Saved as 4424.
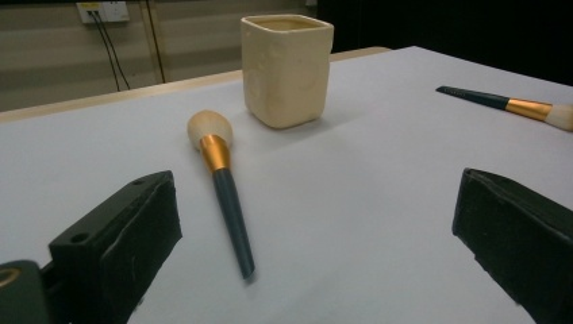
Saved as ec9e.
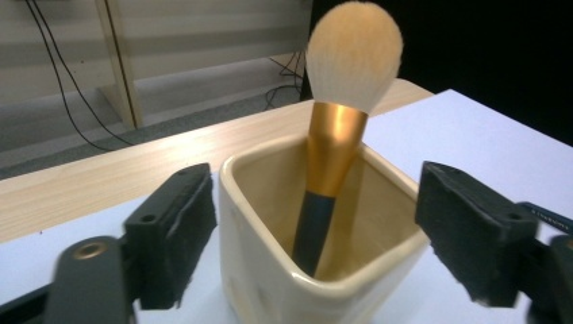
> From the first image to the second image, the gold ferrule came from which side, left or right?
Left.
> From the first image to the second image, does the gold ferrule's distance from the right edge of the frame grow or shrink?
Shrink.
